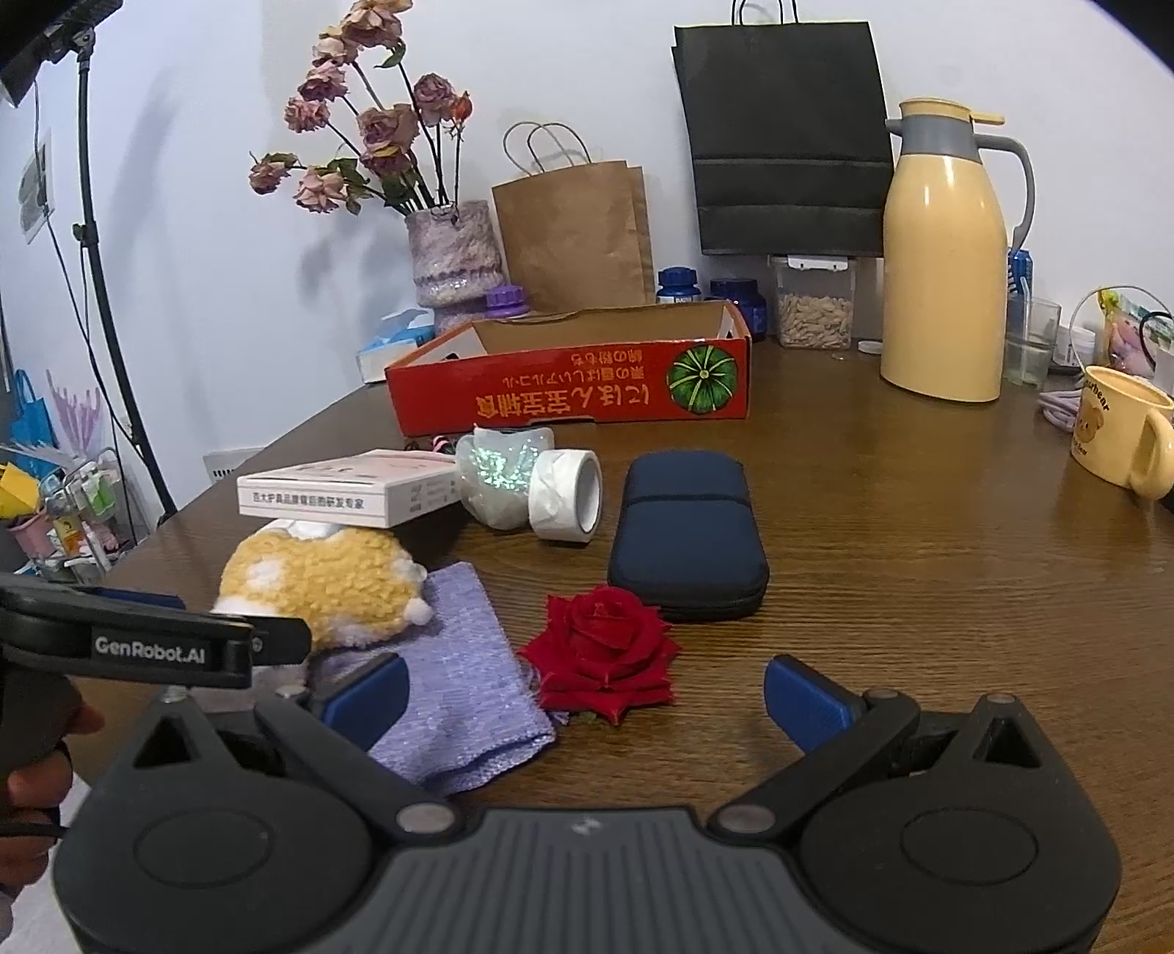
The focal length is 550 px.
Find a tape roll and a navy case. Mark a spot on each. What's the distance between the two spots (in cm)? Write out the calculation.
Tape roll: at (564, 481), depth: about 28.3 cm
Navy case: at (687, 551), depth: about 24.9 cm
Gap across the image: about 6.8 cm
Depth gap = 28.3 - 24.9 = 3.4 cm
Straight-line distance = sqrt(gap across the image^2 + depth gap^2) = sqrt(6.8^2 + 3.4^2) = 7.6 cm
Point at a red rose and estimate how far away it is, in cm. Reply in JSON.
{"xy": [601, 654], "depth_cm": 19.5}
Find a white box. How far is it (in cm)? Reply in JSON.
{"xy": [376, 488], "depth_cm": 23.6}
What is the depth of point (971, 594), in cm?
22.6
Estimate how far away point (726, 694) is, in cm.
20.5
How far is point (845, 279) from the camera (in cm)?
58.8
